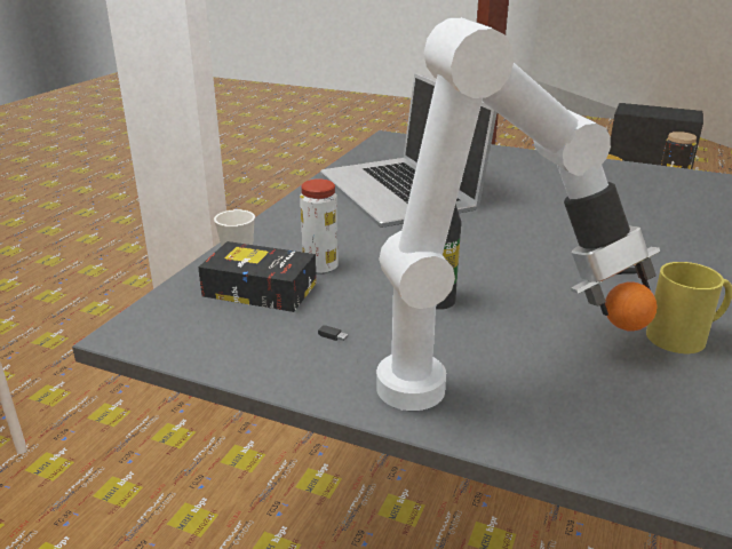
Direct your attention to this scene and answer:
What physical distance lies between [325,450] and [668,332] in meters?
1.229

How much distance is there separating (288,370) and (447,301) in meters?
0.285

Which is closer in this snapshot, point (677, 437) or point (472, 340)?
point (677, 437)

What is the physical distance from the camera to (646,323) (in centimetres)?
91.4

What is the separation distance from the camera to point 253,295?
107.8 cm

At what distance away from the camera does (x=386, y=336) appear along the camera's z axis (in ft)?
3.313

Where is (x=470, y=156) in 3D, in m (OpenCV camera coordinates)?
(0.217, -0.246, 1.424)

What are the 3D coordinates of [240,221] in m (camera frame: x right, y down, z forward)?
(-0.226, -0.096, 1.236)

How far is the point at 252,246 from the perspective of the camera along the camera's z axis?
1149 mm

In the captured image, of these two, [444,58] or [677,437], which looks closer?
[444,58]

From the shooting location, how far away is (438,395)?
86.3cm

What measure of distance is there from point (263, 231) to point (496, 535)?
98.4 cm

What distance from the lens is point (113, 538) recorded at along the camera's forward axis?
5.603 ft

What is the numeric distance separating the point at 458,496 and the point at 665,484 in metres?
1.139

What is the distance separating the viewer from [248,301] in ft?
3.563

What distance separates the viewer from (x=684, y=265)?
99.5cm

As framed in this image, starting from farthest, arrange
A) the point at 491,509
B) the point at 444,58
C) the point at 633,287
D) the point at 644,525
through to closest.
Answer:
1. the point at 491,509
2. the point at 633,287
3. the point at 644,525
4. the point at 444,58

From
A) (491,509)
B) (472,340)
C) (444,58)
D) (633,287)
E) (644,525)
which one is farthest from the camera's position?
(491,509)

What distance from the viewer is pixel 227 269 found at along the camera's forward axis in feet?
3.532

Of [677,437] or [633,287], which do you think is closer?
[677,437]

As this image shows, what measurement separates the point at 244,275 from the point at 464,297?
0.354 m

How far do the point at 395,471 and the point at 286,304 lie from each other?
3.291 ft

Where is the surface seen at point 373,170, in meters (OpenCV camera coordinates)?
(0.017, -0.242, 1.605)
